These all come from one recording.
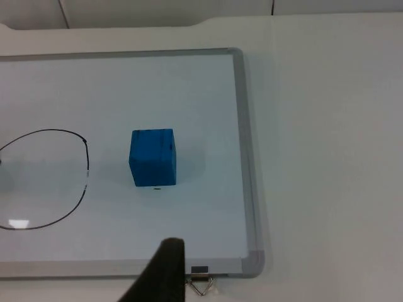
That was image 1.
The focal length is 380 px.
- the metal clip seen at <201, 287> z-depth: 387 millimeters
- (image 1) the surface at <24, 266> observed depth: 408 millimeters
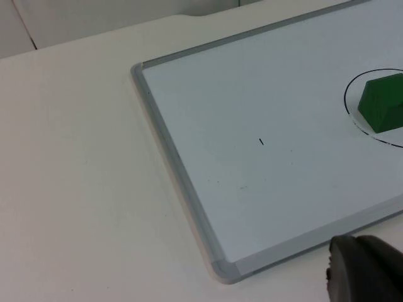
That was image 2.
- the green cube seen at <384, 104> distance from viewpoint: 466 millimeters
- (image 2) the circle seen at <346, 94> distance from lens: 545 millimeters
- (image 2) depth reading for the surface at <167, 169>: 487 millimeters
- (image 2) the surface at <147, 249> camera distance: 417 millimeters
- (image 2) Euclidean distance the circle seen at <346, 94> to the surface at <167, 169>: 273 millimeters
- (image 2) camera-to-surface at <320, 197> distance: 440 millimeters
